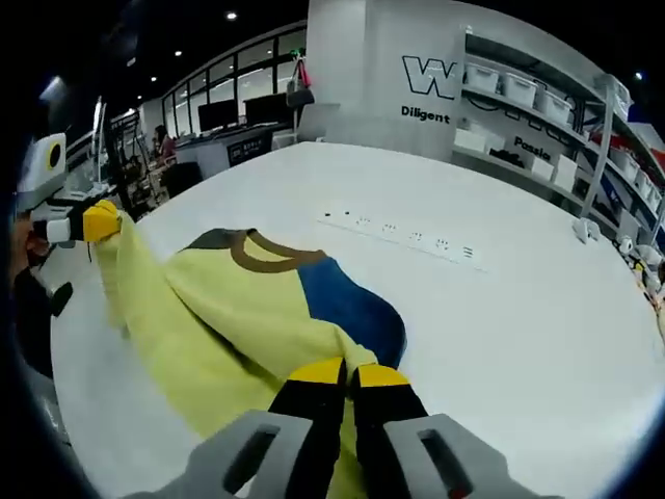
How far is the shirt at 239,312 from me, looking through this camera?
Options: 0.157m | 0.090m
0.157m
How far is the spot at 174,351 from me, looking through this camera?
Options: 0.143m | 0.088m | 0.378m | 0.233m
0.143m
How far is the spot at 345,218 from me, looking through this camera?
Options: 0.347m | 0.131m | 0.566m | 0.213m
0.347m
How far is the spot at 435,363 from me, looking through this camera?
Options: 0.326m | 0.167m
0.167m
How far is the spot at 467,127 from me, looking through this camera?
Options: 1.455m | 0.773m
1.455m
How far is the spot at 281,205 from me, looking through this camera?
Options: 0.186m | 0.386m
0.386m
